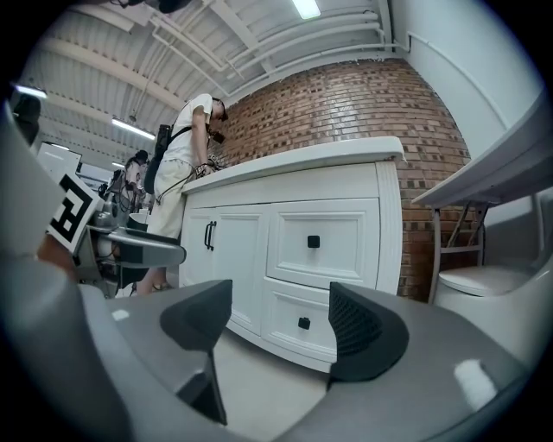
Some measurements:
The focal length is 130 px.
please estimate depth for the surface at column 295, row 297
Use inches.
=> 12 in
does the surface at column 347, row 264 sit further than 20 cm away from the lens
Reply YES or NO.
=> YES
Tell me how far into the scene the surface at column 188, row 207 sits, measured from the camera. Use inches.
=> 27 in
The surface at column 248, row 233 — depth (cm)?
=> 42 cm
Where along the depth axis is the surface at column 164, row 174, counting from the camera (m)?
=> 0.61 m
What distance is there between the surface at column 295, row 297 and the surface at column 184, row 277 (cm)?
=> 70 cm
